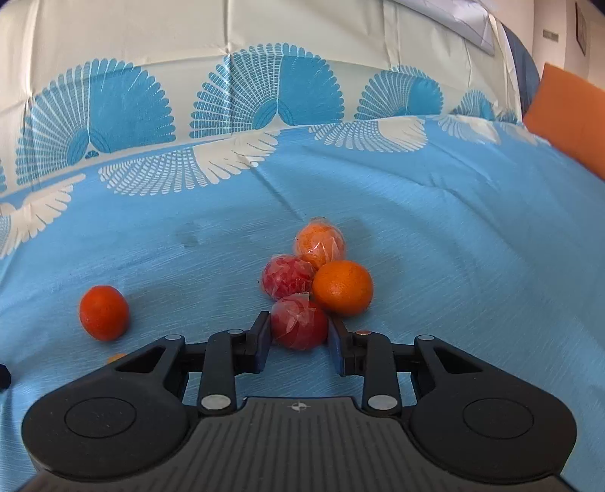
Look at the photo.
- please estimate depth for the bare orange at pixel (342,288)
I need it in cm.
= 15.5
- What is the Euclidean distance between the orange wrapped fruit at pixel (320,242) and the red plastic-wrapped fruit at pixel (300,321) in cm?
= 7.1
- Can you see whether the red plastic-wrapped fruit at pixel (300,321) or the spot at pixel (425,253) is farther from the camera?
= spot at pixel (425,253)
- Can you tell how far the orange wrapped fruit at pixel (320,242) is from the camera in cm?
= 18.5
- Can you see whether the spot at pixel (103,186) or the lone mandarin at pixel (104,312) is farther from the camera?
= spot at pixel (103,186)
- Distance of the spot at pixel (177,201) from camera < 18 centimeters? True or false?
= False
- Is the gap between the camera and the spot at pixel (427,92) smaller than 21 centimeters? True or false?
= False
